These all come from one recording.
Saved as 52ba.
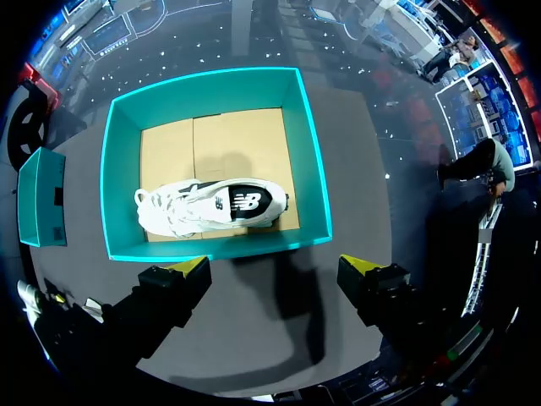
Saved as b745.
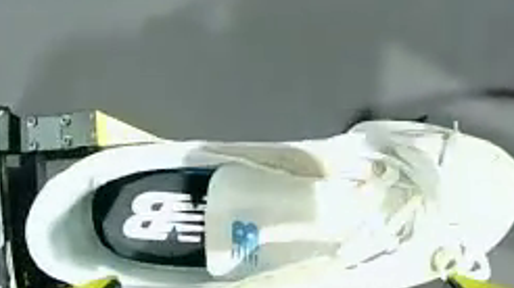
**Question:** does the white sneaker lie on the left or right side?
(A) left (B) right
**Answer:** B

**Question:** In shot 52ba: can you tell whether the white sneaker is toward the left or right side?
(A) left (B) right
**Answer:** A

